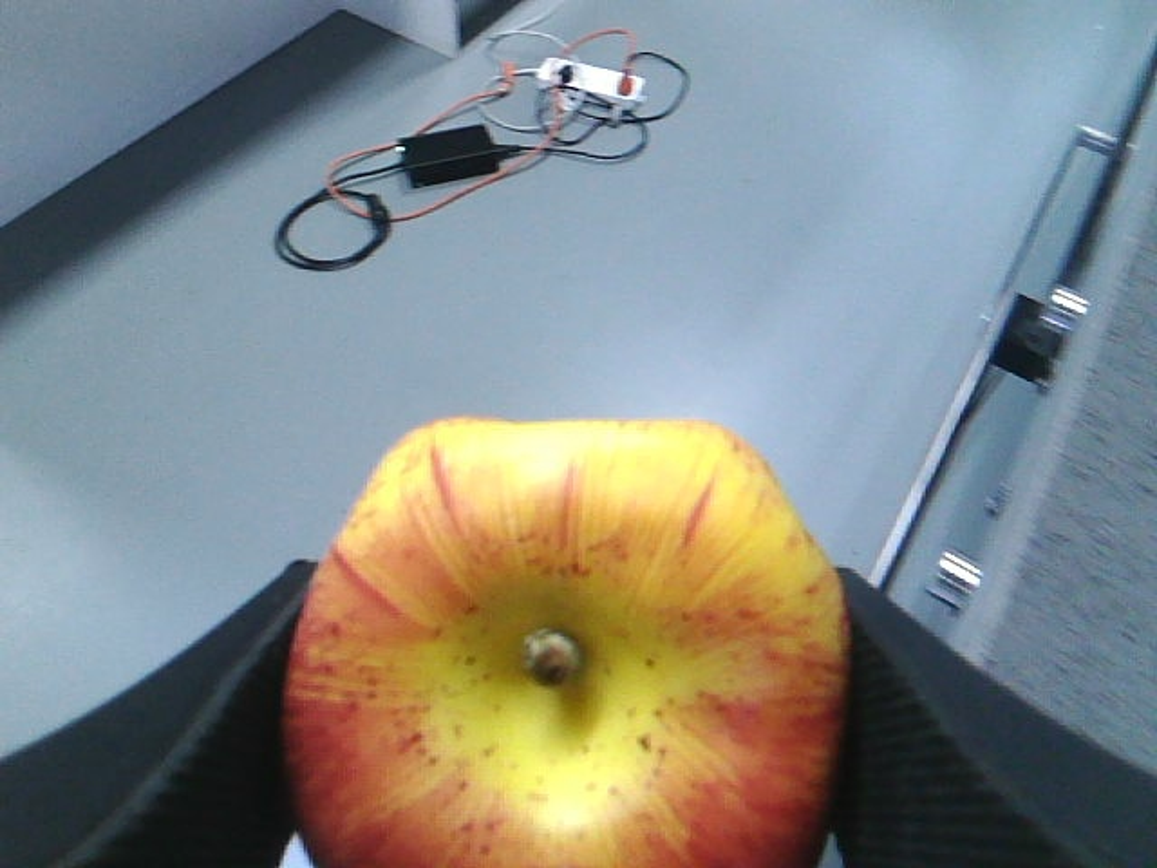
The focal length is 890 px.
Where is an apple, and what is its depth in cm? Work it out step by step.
Position in the image: (568, 655)
Opposite edges: (293, 643), (846, 643)
Size in pixels = 846 − 293 = 553 px
True size ≈ 5.9 cm
Distance from the camera = focal length × true size ÷ size in pixels = 890 × 5.9 ÷ 553 = 9.5 cm
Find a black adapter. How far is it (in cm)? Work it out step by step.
Position in the image: (452, 154)
Opposite edges: (401, 164), (494, 147)
Size in pixels = √((494 − 401)² + (164 − 147)²) = 95 px
True size ≈ 17.7 cm
Distance from the camera = focal length × true size ÷ size in pixels = 890 × 17.7 ÷ 95 = 165.8 cm
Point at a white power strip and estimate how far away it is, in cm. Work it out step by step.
Position in the image: (604, 82)
Opposite edges: (538, 69), (644, 94)
Size in pixels = √((644 − 538)² + (94 − 69)²) = 109 px
True size ≈ 23.0 cm
Distance from the camera = focal length × true size ÷ size in pixels = 890 × 23.0 ÷ 109 = 187.8 cm
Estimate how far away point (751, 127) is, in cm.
185.6
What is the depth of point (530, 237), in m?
1.627
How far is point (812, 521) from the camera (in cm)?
131.3
